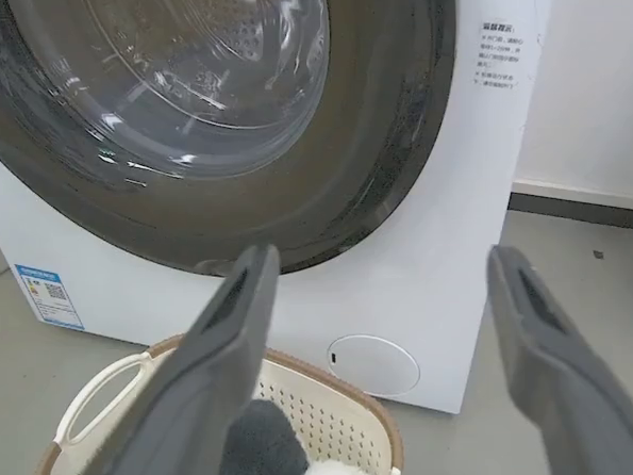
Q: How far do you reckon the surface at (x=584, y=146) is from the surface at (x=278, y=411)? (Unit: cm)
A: Estimated: 69.9cm.
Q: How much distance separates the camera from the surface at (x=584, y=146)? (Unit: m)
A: It's roughly 0.880m from the lens.
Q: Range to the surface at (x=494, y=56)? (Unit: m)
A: I'd estimate 0.364m.
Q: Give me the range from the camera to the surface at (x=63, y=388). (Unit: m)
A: Looks like 0.732m.
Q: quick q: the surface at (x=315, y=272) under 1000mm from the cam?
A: yes
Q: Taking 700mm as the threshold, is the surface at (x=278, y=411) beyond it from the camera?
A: no
